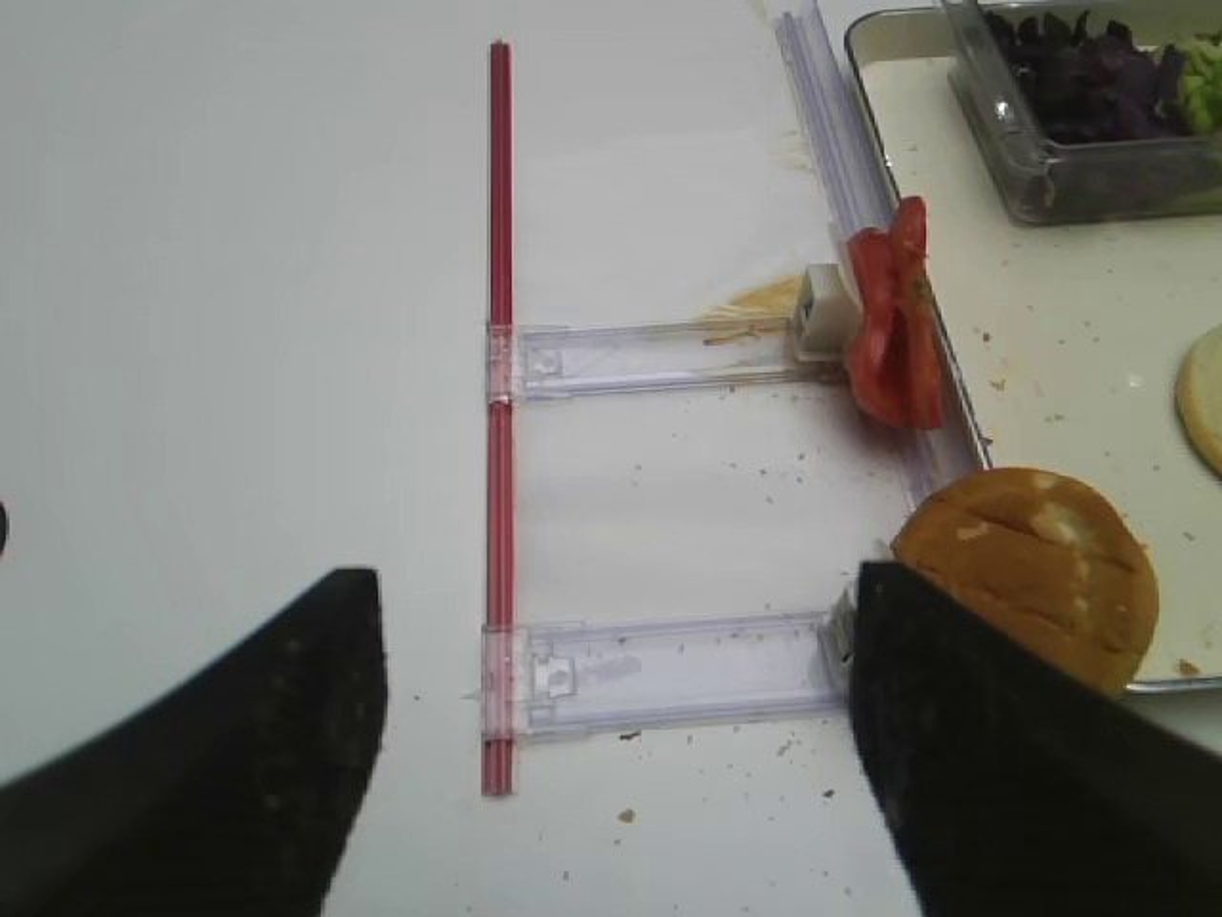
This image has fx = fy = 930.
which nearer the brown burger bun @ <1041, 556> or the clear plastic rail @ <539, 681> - The brown burger bun.
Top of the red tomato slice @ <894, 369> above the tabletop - 0.068 m.
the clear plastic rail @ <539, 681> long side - 0.125 m.
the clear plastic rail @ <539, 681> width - 0.035 m.
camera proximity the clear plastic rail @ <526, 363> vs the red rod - The red rod.
